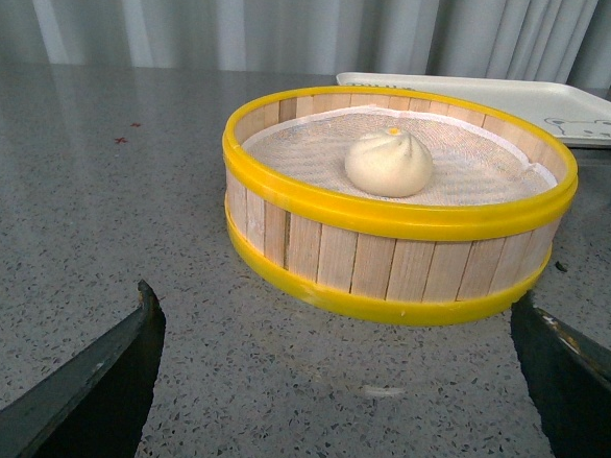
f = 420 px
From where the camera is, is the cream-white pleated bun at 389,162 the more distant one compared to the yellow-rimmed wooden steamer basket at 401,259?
Yes
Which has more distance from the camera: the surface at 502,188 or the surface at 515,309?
The surface at 502,188
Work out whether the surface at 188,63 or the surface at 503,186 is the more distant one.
The surface at 188,63
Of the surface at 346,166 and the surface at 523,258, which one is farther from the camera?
The surface at 346,166
